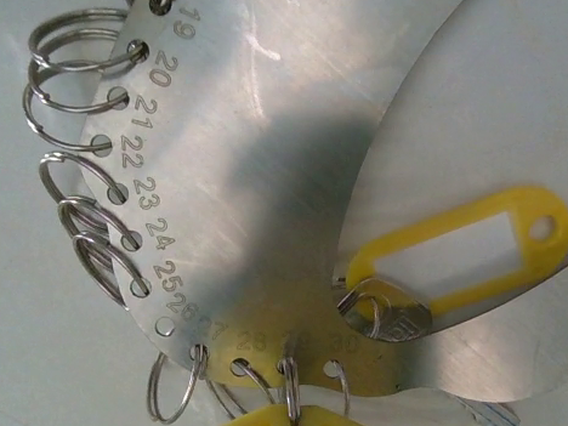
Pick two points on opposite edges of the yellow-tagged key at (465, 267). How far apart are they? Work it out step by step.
Physical size ≈ 2.1 cm
Opposite edges: (447, 212), (476, 301)
Size in pixels = sqrt((476 - 447)^2 + (301 - 212)^2) = 94 px
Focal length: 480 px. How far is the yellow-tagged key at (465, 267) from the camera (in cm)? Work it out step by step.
Distance = focal length * physical size / size in pixels = 480 * 2.1 / 94 = 10.7 cm
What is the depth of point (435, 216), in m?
0.103
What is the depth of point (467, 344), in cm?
10.6
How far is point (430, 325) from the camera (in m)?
0.106
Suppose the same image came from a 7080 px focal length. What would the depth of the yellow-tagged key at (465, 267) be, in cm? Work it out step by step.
Distance = focal length * physical size / size in pixels = 7080 * 2.1 / 94 = 158.2 cm
